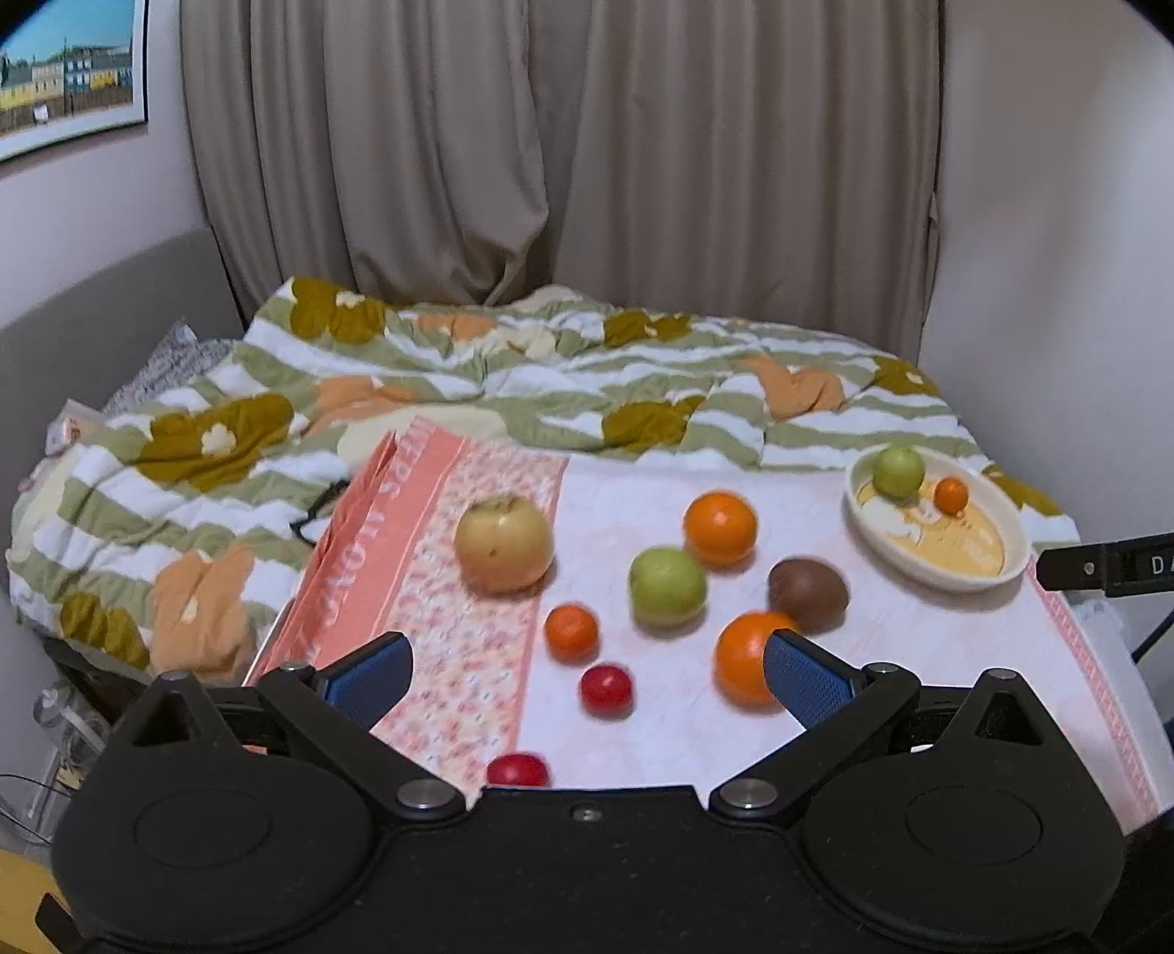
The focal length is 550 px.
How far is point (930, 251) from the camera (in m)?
1.169
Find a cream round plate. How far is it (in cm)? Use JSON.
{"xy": [1012, 549], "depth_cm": 40.2}
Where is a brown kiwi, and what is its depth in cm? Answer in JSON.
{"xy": [808, 594], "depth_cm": 35.2}
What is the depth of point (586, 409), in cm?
95.2
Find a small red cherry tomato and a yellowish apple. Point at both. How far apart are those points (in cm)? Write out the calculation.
Small red cherry tomato: at (606, 690), depth ≈ 30.9 cm
Yellowish apple: at (504, 544), depth ≈ 36.8 cm
Gap in the image plane ≈ 10.6 cm
Depth gap = 36.8 - 30.9 = 5.9 cm
Distance = √(gap in the image plane² + depth gap²) = √(10.6² + 5.9²) = 12.1 cm
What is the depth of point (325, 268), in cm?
136.6
